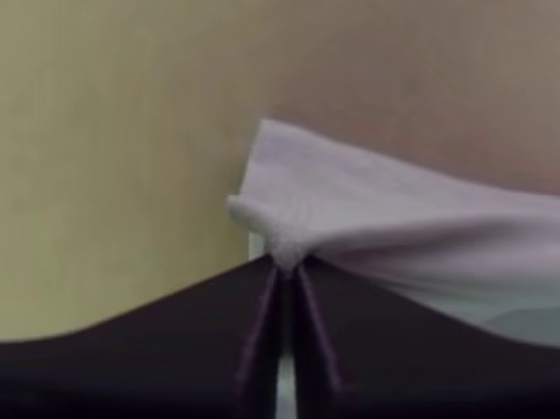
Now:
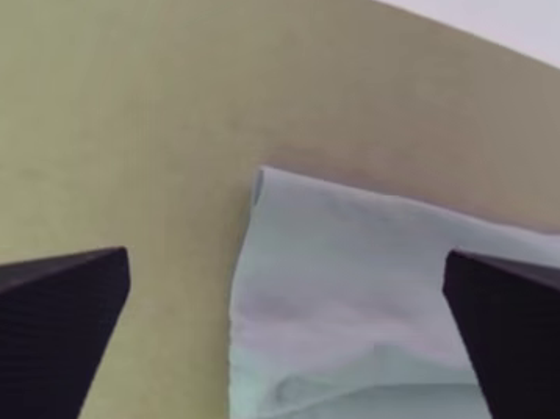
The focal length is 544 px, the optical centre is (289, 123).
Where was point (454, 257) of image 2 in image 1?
on the gripper
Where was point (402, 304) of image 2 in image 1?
hidden
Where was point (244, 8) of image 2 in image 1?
out of view
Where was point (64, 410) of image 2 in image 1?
on the gripper
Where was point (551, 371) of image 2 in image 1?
on the gripper
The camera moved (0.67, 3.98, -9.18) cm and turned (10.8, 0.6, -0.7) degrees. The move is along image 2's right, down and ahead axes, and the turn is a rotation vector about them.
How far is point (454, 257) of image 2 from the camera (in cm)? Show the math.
In image 1: it moves with the camera, so can't triangulate
Estimated depth ≈ 10.3 cm
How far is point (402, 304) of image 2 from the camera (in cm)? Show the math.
In image 1: hidden, so can't triangulate
Estimated depth ≈ 26.6 cm
